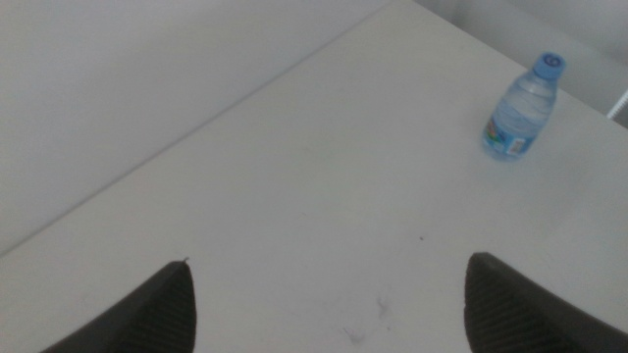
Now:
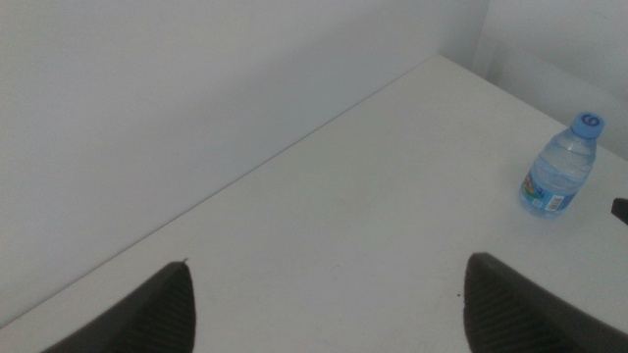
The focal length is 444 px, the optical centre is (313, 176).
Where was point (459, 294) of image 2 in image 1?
[423, 238]
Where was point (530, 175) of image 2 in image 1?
[492, 118]
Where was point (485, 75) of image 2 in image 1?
[450, 18]
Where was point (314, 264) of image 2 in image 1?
[280, 215]
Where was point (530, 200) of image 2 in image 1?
[491, 144]
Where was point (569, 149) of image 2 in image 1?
[531, 91]
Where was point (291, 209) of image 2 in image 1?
[255, 160]
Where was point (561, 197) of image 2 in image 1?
[522, 140]
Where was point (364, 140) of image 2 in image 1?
[328, 88]
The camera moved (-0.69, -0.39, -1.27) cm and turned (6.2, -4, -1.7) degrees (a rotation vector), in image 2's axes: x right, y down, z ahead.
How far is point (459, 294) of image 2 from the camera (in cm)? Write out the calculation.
Same point in image 1: (423, 238)
Lens distortion: small
Without the rotation = (423, 238) rotated by (-6.2, 4, 1.7) degrees = (457, 294)
Disparity in x = 457 - 459 = -2 px, too small to triangulate
Estimated depth ≈ 56.0 cm
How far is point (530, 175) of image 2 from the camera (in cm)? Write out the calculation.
Same point in image 1: (492, 118)
Lens distortion: small
Without the rotation = (492, 118) rotated by (-6.2, 4, 1.7) degrees = (529, 171)
Disparity in y = 171 - 175 = -4 px, too small to triangulate
Estimated depth ≈ 58.4 cm
